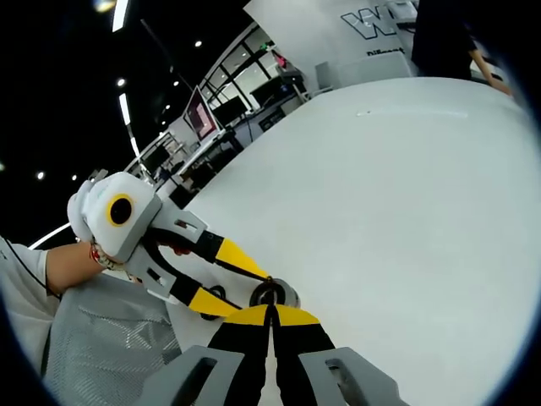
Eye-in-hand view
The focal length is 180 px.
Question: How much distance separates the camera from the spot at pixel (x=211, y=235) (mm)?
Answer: 154 millimeters

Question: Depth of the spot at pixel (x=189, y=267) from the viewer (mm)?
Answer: 281 millimeters

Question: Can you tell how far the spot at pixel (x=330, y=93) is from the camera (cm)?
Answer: 80.3 centimeters

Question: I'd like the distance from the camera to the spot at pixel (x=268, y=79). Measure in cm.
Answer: 277.7 centimeters

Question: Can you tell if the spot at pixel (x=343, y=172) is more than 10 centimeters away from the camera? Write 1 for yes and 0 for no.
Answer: 1

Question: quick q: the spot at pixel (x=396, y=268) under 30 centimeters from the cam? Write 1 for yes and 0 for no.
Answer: 1

